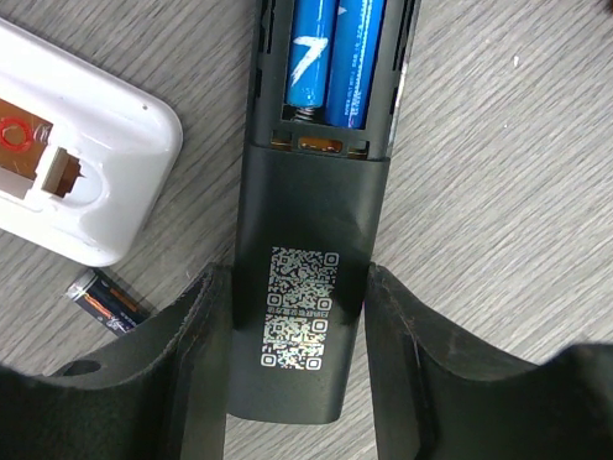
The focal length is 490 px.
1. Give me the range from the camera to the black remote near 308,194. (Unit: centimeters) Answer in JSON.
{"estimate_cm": 13.0}
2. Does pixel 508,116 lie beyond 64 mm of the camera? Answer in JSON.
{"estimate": true}
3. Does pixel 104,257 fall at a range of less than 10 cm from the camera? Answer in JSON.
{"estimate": false}
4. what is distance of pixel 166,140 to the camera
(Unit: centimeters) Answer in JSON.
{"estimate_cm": 12.2}
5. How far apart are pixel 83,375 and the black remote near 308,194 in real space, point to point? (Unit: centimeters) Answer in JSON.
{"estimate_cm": 7.6}
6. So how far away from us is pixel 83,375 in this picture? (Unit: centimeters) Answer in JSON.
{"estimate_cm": 6.7}
